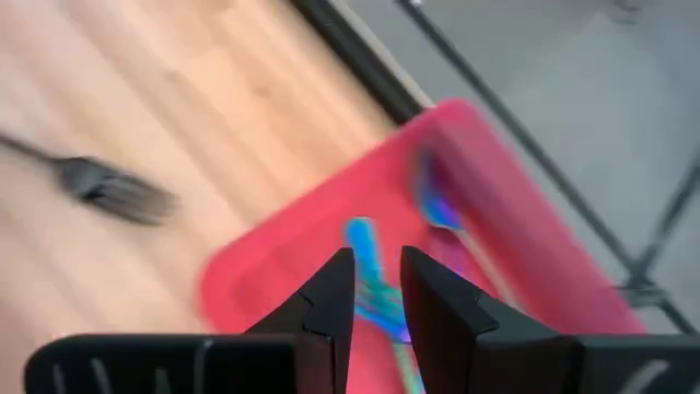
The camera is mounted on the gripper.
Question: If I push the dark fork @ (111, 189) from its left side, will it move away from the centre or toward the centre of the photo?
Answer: toward the centre

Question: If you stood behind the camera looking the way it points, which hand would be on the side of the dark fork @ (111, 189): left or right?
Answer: left

